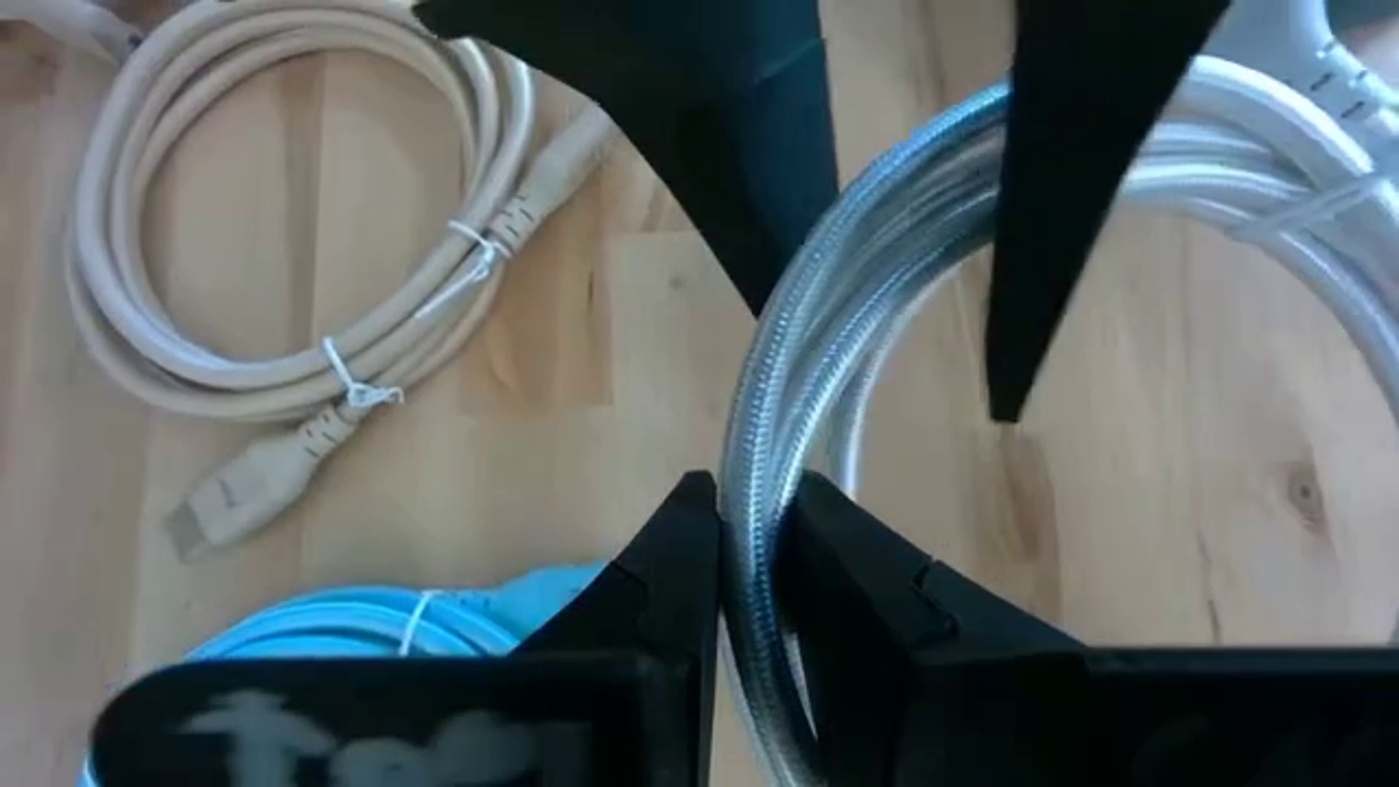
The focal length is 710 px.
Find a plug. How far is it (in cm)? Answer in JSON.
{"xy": [250, 490], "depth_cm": 18.5}
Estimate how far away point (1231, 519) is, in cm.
17.4
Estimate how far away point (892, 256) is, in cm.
9.9
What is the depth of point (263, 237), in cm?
21.3
